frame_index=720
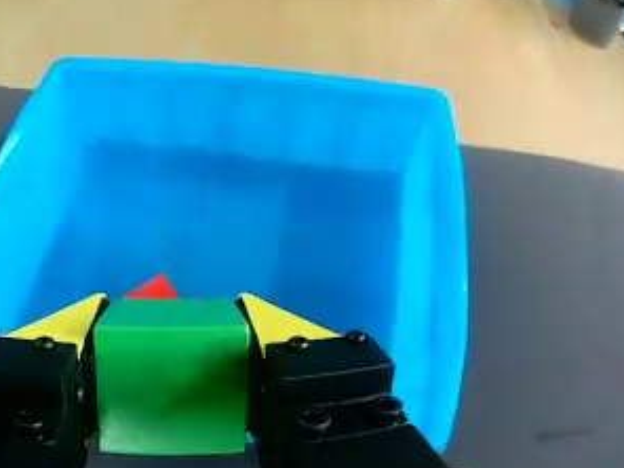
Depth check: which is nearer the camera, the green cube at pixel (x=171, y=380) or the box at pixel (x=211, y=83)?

the green cube

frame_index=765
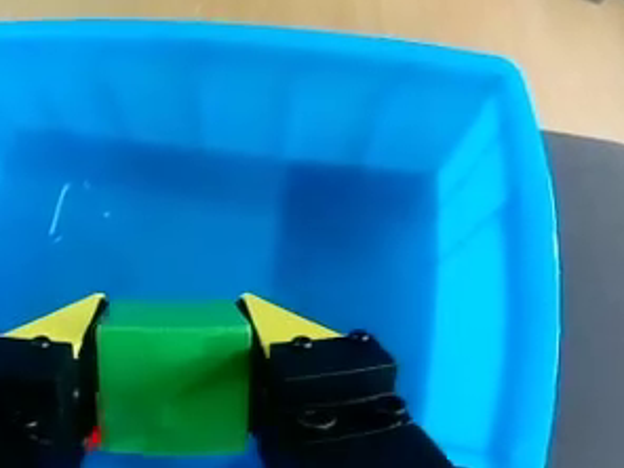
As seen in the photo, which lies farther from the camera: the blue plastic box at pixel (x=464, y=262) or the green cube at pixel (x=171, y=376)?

the blue plastic box

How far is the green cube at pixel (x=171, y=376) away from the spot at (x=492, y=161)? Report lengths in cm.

11.8 centimeters

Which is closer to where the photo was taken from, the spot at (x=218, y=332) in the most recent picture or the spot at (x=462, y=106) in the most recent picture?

the spot at (x=218, y=332) in the most recent picture

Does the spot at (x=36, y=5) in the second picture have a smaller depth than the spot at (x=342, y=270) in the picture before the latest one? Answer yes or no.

no

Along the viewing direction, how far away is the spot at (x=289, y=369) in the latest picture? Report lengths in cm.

8.3 centimeters

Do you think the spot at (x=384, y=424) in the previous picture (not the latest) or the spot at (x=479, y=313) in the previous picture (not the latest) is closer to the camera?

the spot at (x=384, y=424) in the previous picture (not the latest)

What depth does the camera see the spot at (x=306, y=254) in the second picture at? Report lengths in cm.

18.1 centimeters

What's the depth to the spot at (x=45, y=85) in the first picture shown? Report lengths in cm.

20.7 centimeters

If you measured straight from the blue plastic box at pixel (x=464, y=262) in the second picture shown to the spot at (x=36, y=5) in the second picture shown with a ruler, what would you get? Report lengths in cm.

149.6 centimeters

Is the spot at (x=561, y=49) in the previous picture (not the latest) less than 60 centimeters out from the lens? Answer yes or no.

no

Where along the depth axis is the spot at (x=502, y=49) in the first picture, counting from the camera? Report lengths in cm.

136.1 centimeters

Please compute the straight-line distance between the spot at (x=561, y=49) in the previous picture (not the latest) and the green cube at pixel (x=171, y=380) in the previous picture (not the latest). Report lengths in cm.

176.9 centimeters

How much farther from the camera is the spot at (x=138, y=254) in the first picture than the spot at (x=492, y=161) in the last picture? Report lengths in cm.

9.9 centimeters

